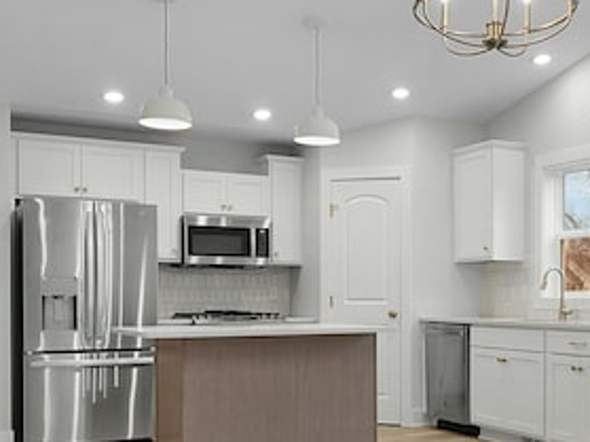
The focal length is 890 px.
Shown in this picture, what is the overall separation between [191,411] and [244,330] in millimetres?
523

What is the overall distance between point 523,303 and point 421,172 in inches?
54.0

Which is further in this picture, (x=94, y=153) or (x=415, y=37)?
(x=94, y=153)

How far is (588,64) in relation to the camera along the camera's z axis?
6135 millimetres

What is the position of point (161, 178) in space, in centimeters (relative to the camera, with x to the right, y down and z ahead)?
(-106, -33, 764)

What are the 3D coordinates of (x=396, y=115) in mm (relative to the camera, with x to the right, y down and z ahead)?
(841, -864, 7338)

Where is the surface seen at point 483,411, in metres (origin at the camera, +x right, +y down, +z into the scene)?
(1.36, 1.38, 6.23)

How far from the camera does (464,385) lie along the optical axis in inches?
257

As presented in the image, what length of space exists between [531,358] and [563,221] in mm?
1378

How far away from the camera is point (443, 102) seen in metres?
7.06

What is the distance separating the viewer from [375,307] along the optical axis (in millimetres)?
7325

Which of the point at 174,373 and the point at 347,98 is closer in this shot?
the point at 174,373

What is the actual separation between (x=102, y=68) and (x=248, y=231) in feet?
6.71

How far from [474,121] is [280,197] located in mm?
1866

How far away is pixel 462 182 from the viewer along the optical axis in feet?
23.5

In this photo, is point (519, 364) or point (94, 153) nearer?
point (519, 364)

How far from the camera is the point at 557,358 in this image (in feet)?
17.9

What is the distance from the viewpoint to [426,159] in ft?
24.0

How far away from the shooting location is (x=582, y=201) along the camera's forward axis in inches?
253

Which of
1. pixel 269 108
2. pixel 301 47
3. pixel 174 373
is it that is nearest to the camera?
pixel 174 373

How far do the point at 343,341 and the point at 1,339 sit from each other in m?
2.77

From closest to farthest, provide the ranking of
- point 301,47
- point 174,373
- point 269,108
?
point 174,373, point 301,47, point 269,108

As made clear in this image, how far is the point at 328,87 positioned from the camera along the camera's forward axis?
677 cm
